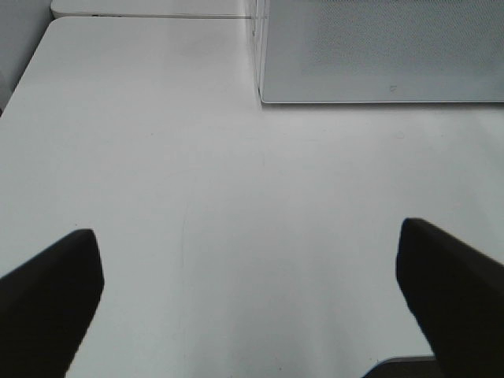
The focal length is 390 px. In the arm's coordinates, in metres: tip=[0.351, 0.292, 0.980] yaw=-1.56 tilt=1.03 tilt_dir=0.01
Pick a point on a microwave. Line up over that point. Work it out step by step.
Microwave: at (378, 56)
Where the gripper would land: below the picture
Gap right in the picture ≈ 0.161 m
Gap up in the picture ≈ 0.358 m
Picture right, in the arm's axes = (cos(yaw), sin(yaw)) = (cos(-1.56), sin(-1.56)) = (0.011, -1.000)
Picture up, in the arm's axes = (-sin(yaw), cos(yaw)) = (1.000, 0.011)
Move = gap right × picture right + gap up × picture up = 0.161 × (0.011, -1.000) + 0.358 × (1.000, 0.011) = (0.360, -0.157) m
Goal = tip + move = (0.351, 0.292) + (0.360, -0.157) = (0.711, 0.135) m
Distance to move = √(0.360² + (-0.157)²) = 0.393 m
Lined up already (within 0.02 m)? 0.393 ≥ 0.02, so no
